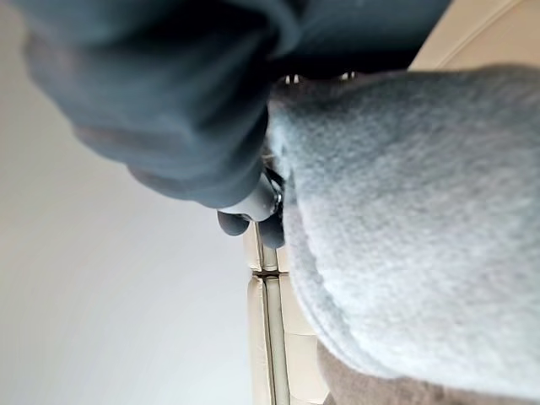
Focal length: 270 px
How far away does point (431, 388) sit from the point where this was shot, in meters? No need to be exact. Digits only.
0.08

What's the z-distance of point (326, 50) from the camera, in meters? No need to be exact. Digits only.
0.07

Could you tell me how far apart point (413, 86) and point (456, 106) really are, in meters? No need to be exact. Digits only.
0.01

